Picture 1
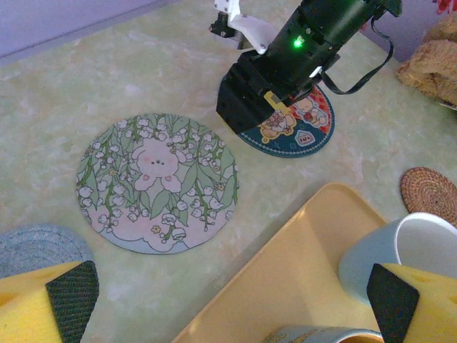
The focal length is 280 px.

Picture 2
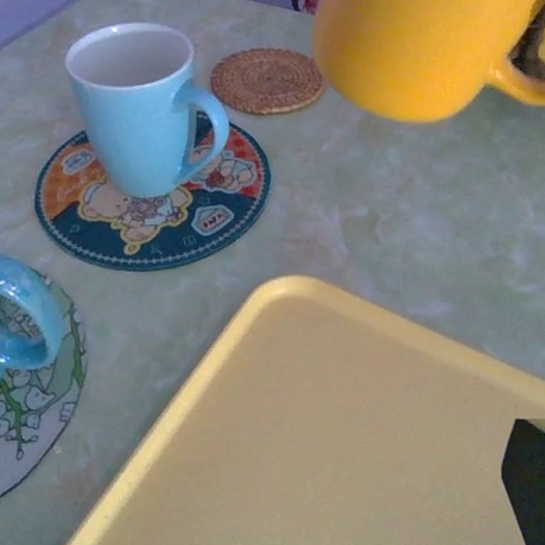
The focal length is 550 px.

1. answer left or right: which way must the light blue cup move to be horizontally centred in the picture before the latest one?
Left.
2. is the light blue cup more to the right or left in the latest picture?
Left.
